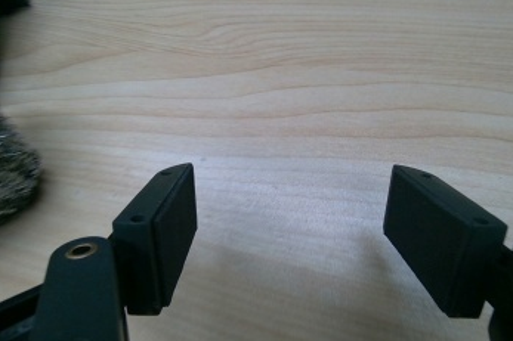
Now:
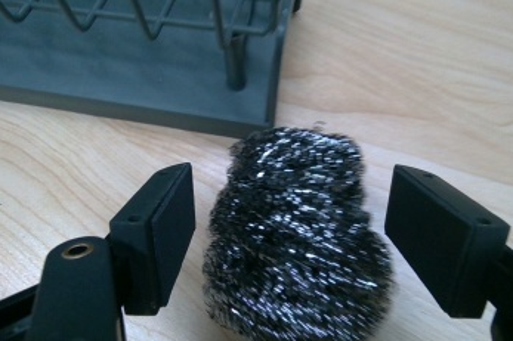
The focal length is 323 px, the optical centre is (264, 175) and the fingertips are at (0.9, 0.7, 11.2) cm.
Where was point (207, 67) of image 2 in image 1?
out of view
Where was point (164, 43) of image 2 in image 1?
out of view
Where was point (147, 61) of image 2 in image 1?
out of view
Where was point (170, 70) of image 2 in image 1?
out of view
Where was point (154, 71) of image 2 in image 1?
out of view
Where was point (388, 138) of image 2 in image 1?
[100, 75]
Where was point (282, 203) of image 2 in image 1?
out of view
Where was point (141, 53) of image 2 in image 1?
out of view
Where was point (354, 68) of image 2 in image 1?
[77, 32]
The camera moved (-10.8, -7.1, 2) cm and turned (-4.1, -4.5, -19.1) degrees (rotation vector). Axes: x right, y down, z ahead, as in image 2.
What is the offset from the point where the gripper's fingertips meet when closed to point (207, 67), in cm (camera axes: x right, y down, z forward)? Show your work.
Match in image 1: out of view, so can't triangulate
Estimated depth ≈ 14.2 cm
Right of the camera = (x - centre x) · depth / focal length = (207 - 264) · 14.2 / 323 = -2.5 cm
Down from the camera = (y - centre y) · depth / focal length = (67 - 175) · 14.2 / 323 = -4.7 cm
Offset = (right, down, depth) - fingertips = (-2.5, -4.7, 14.2) - (0.9, 0.7, 11.2) = (-3.4, -5.4, 3.0) cm
Between the fingers? no
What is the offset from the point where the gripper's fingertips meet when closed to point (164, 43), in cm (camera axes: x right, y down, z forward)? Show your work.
Match in image 1: out of view, so can't triangulate
Estimated depth ≈ 14.5 cm
Right of the camera = (x - centre x) · depth / focal length = (164 - 264) · 14.5 / 323 = -4.5 cm
Down from the camera = (y - centre y) · depth / focal length = (43 - 175) · 14.5 / 323 = -5.9 cm
Offset = (right, down, depth) - fingertips = (-4.5, -5.9, 14.5) - (0.9, 0.7, 11.2) = (-5.4, -6.6, 3.3) cm
Between the fingers? no
